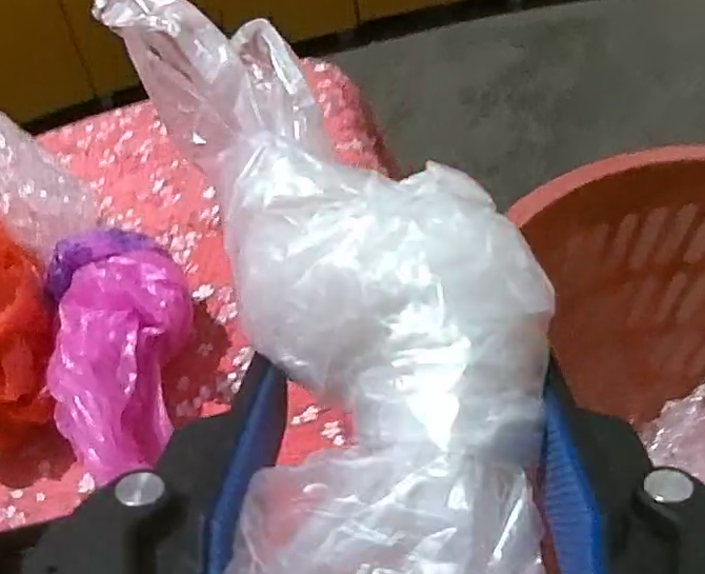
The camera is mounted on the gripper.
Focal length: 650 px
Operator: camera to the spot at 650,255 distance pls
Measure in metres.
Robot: It's 0.347 metres away.
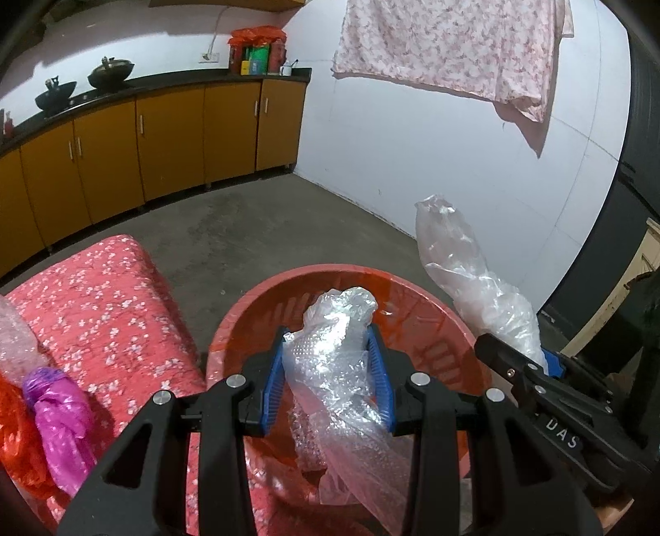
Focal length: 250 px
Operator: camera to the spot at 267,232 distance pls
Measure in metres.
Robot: It's 1.234 metres away.
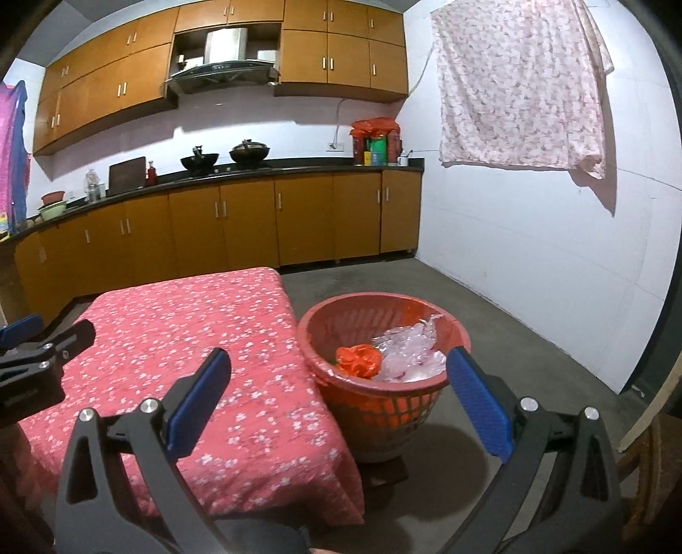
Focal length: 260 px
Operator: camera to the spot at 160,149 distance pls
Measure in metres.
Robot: It's 1.659 metres away.
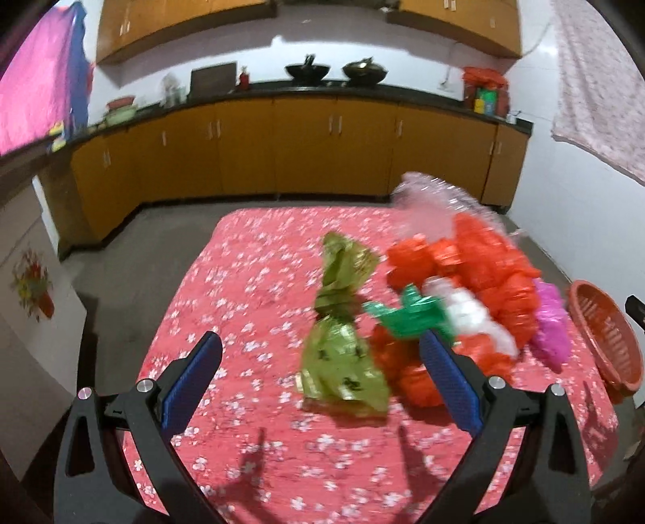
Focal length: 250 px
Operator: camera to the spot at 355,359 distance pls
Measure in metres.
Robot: It's 0.191 metres away.
